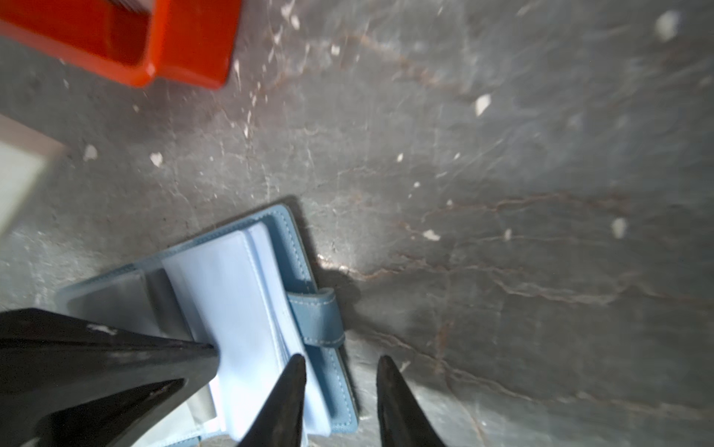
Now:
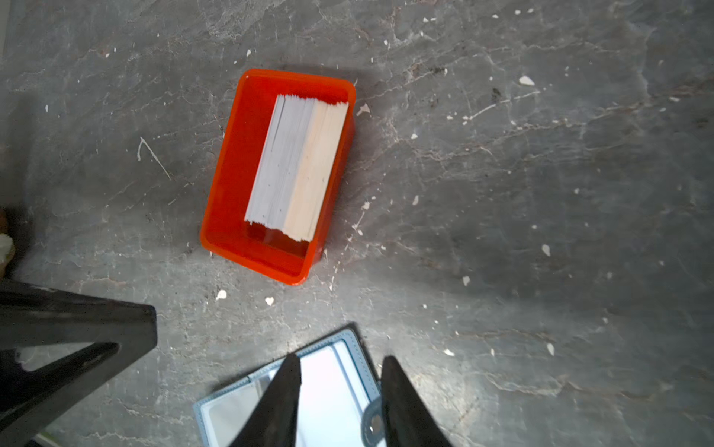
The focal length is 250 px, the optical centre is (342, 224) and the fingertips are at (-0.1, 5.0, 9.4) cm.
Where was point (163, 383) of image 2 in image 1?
[38, 279]
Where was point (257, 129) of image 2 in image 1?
out of view
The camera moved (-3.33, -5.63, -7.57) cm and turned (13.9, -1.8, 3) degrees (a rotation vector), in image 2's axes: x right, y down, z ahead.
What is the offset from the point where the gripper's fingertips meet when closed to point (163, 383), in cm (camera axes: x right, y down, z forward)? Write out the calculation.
In image 1: (38, 279)
Lens distortion: small
Without the rotation = (38, 279) rotated by (-13.9, 1.8, -3) degrees = (34, 361)
Disparity in x = 34 - 163 = -129 px
Pixels from centre = 34 - 342 = -308 px
Depth = (focal length * move right - pixels from centre * move ahead) / disparity = (250 * (-3.33) - (-308) * (-7.57)) / (-129) = (-832.5 - 2331.56) / (-129) = -3164.06 / (-129) = 24.5 cm
Right of the camera ~ -17.5 cm
Down from the camera ~ 14.6 cm
Offset = (right, down, depth) - fingertips = (-17.5, 14.6, 24.5) - (-0.1, 5.0, 9.4) = (-17.4, 9.6, 15.1) cm
Would closing now pinch that exact spot? no
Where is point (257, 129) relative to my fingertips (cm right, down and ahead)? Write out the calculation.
In image 1: out of view, so can't triangulate
Depth ~ 20.4 cm
Right of the camera ~ -6.9 cm
Down from the camera ~ -7.3 cm
Offset = (right, down, depth) - fingertips = (-6.9, -7.3, 20.4) - (-0.1, 5.0, 9.4) = (-6.8, -12.3, 11.0) cm
Would closing now pinch that exact spot? no
